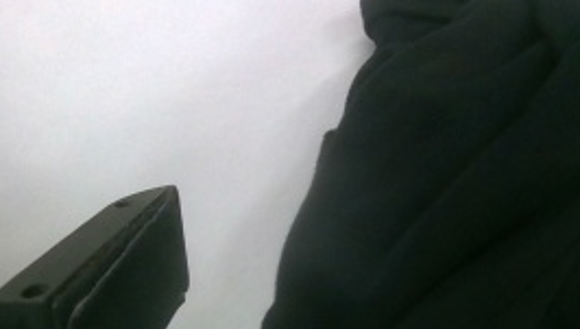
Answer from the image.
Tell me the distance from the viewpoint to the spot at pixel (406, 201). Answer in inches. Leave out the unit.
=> 5.4
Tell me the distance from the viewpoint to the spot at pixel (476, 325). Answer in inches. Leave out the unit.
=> 4.3
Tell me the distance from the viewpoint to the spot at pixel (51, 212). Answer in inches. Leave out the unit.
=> 8.0
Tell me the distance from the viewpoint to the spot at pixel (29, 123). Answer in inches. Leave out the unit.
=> 9.0
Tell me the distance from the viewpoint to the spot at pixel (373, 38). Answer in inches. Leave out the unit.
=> 8.9
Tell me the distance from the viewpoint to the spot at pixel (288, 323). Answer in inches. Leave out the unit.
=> 5.6
